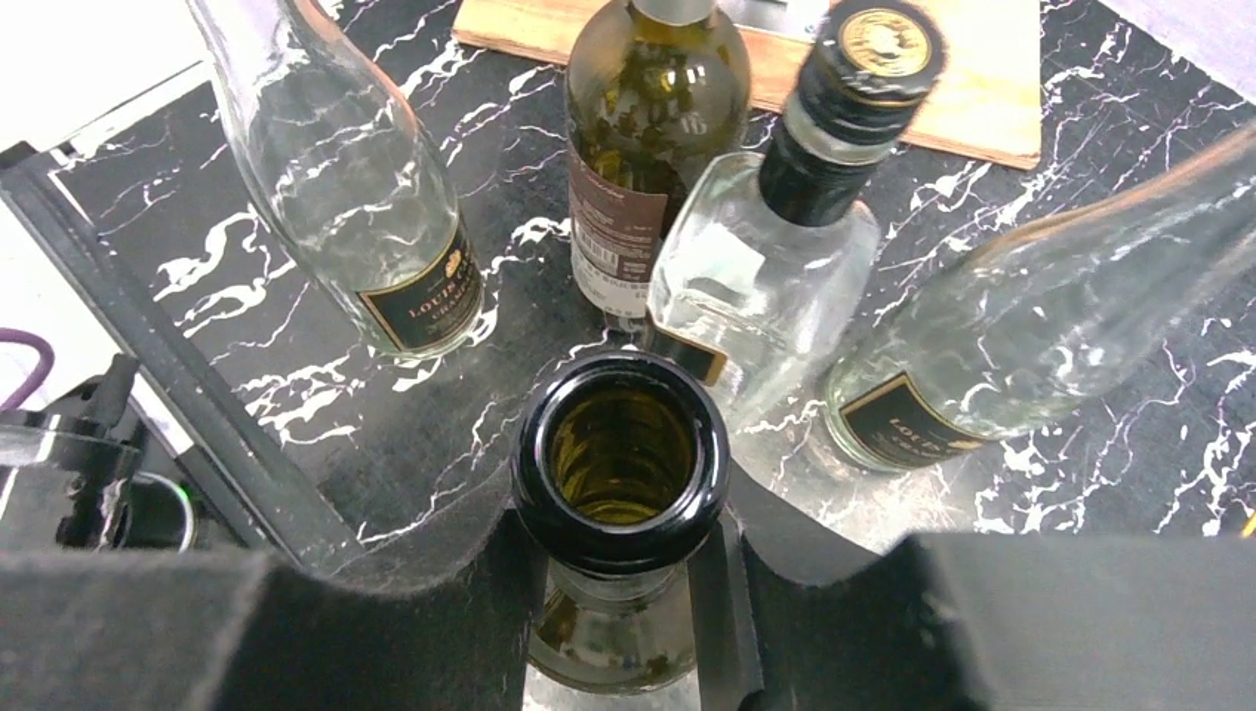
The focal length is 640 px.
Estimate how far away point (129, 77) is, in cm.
45.1
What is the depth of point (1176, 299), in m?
0.20
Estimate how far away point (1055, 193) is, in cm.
46.7
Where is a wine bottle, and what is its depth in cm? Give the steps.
Location: (333, 148)
Edges: (259, 214), (412, 112)
Span in the image = √((412 − 259)² + (214 − 112)²) = 184 px
Physical span ≈ 7.2 cm
Depth = focal length × physical span ÷ span in the image = 640 × 7.2 ÷ 184 = 25.0 cm
